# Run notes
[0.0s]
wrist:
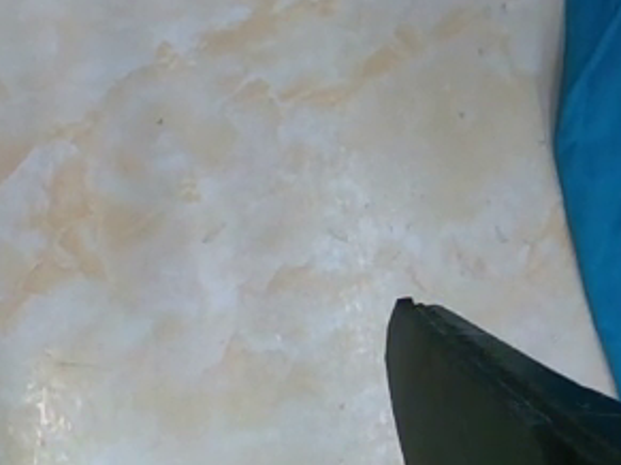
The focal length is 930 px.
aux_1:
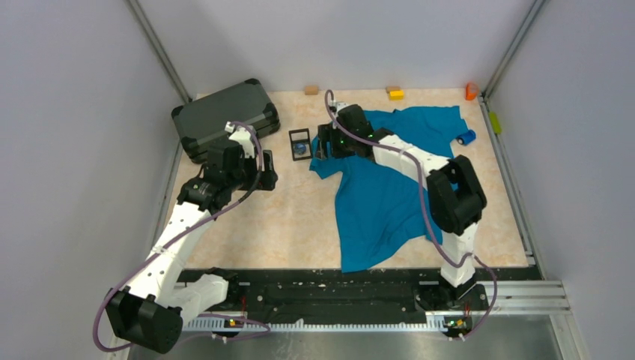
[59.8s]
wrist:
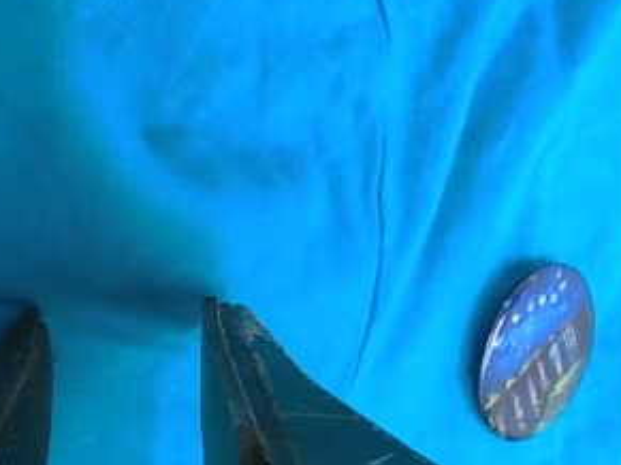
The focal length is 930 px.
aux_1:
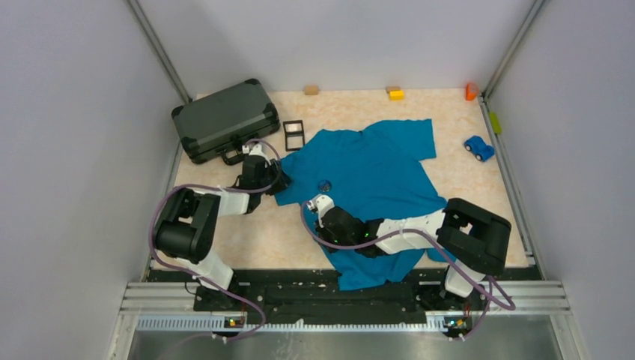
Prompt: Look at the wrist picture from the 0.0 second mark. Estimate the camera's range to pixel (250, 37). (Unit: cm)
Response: 34.1 centimeters

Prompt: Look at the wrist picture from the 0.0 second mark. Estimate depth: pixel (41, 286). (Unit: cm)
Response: 31.8 centimeters

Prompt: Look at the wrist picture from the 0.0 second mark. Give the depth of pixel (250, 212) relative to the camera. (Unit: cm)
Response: 34.3 centimeters

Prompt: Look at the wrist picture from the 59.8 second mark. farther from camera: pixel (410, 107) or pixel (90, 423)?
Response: Pixel (410, 107)

